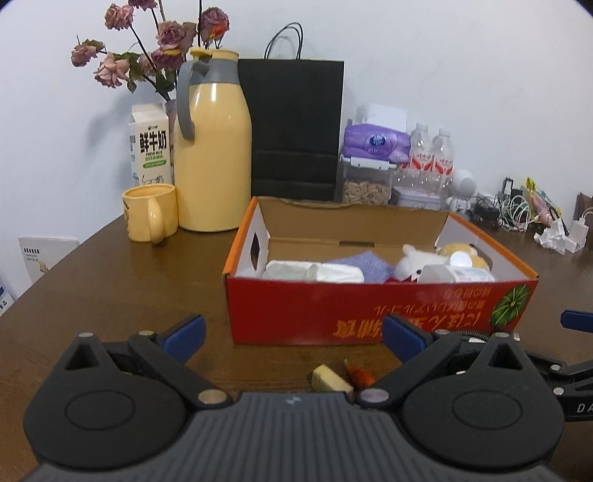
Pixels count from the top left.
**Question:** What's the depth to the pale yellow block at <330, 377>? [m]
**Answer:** Looks like 0.178 m.

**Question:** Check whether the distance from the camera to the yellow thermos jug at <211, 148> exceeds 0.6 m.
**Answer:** No

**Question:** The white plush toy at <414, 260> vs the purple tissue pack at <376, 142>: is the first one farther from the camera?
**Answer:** No

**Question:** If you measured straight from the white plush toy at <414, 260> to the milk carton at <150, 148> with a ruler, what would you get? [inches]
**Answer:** Roughly 19.8 in.

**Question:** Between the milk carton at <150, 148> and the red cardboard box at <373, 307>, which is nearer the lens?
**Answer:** The red cardboard box is nearer.

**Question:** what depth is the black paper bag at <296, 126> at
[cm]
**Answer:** Looks like 52.5 cm.

